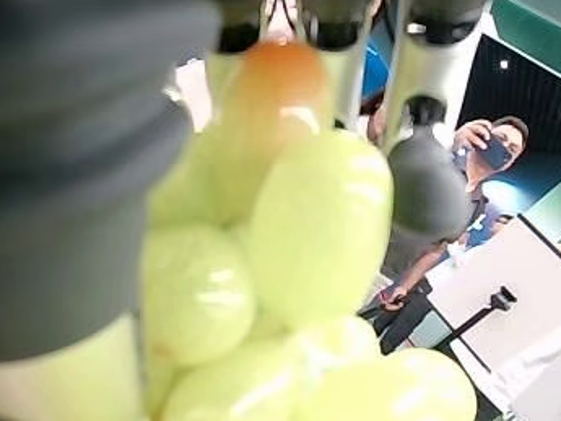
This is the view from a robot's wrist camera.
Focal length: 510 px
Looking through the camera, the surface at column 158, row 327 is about 92mm away.
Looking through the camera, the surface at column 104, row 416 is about 64mm away.
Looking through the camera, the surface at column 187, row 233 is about 98mm away.
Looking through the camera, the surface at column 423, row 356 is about 94mm away.
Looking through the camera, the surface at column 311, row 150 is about 94mm away.
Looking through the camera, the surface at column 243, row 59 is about 112mm away.
